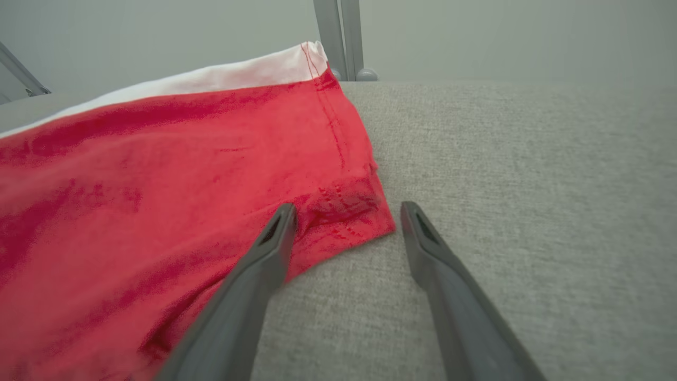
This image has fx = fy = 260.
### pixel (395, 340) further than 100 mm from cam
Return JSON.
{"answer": false}

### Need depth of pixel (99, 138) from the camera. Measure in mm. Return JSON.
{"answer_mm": 151}

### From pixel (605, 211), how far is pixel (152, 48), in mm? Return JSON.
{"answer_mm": 785}

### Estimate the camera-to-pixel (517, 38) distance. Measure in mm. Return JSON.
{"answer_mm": 386}

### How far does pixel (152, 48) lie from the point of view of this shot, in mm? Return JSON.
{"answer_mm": 577}

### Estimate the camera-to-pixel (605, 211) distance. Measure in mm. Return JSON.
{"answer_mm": 102}

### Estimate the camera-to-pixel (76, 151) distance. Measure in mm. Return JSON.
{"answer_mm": 145}

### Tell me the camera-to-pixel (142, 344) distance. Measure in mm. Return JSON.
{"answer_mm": 81}

